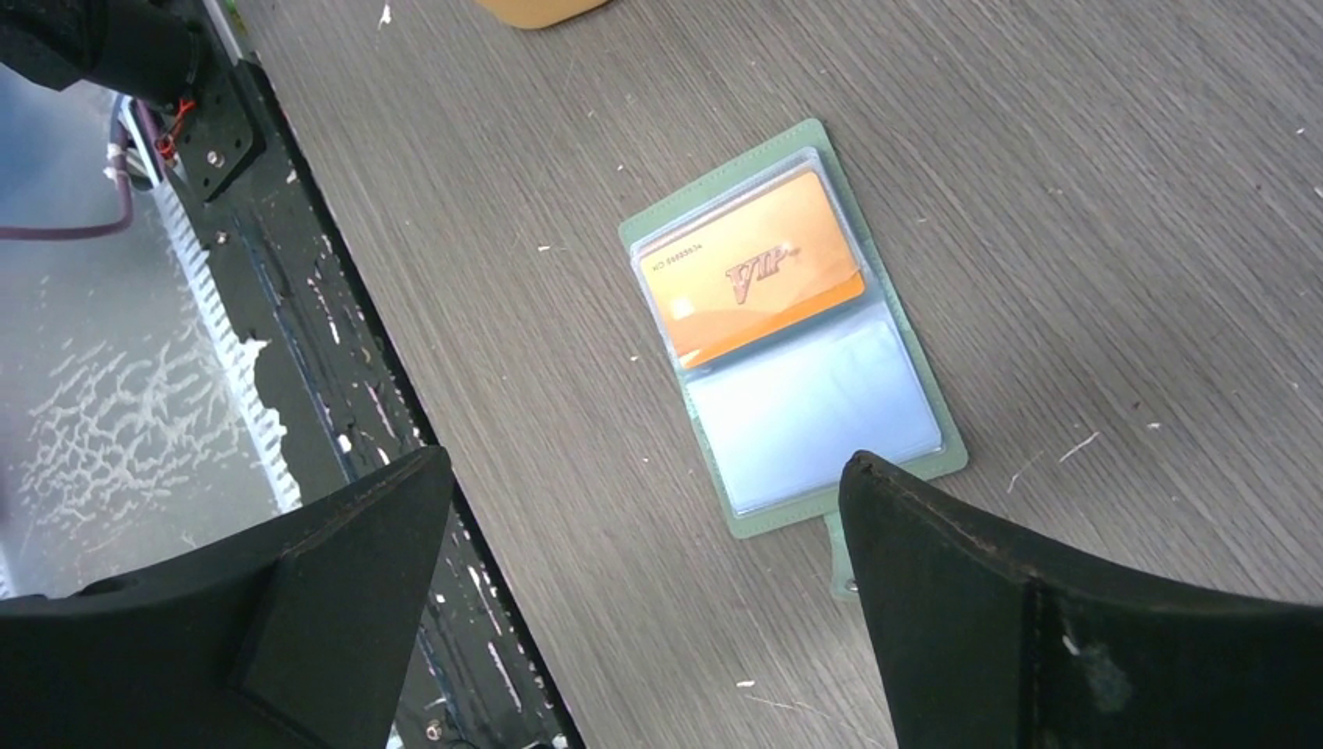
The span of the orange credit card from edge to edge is 56 mm.
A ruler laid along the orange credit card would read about 84 mm.
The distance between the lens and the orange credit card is 285 mm.
